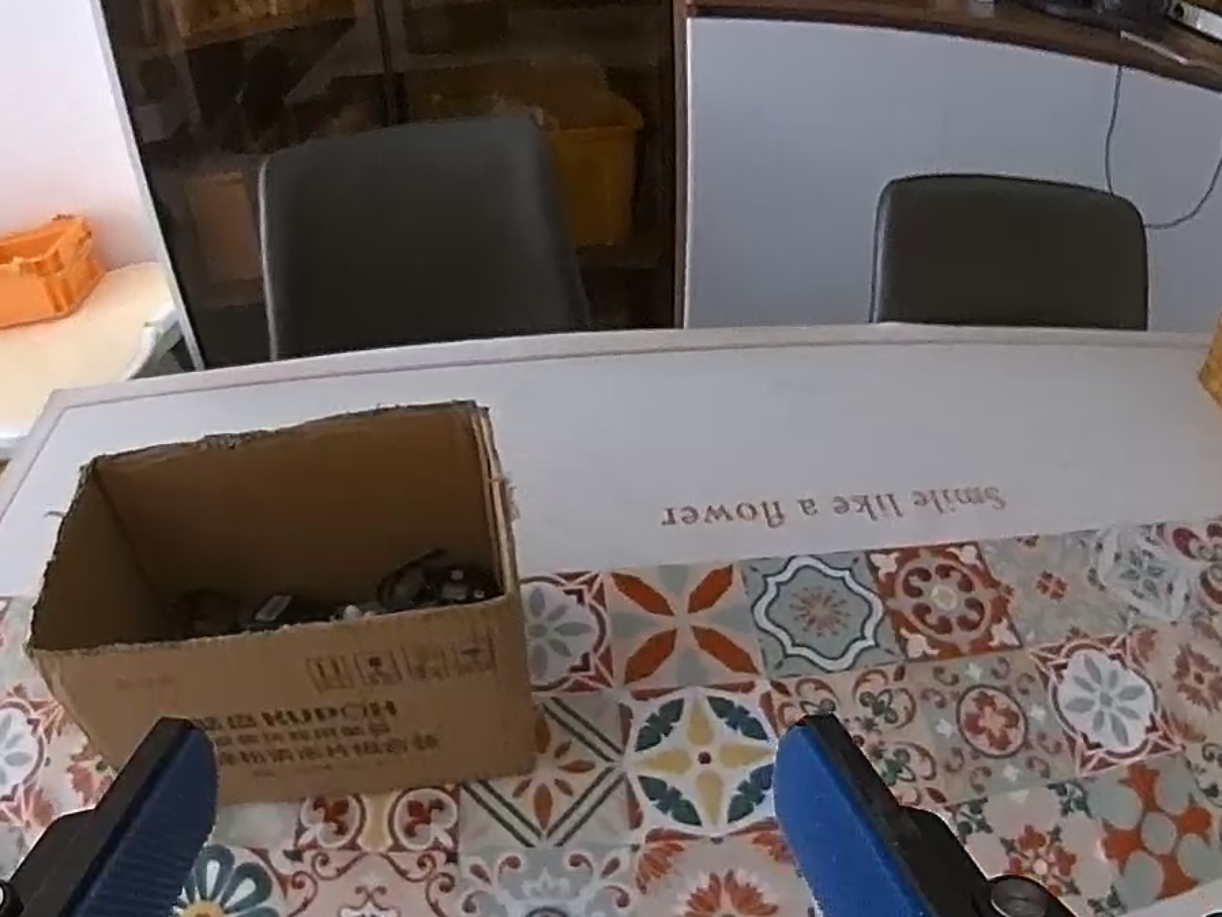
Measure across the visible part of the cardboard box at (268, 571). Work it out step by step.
True span ≈ 20.3 cm
Endpoints: (252, 434), (296, 798)
Span in the image = sqrt((296 - 252)^2 + (798 - 434)^2) = 367 px
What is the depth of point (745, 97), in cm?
101.4
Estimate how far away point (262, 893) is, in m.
0.407
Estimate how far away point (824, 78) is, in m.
0.983
